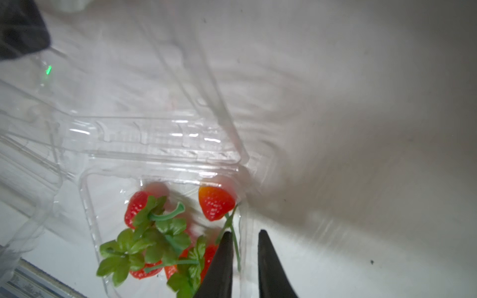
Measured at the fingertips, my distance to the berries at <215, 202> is 2.9 cm.
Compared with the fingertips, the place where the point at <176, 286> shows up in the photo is lower.
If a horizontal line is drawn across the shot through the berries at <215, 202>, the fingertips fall below it.
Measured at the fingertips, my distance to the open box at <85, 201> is 13.7 cm.
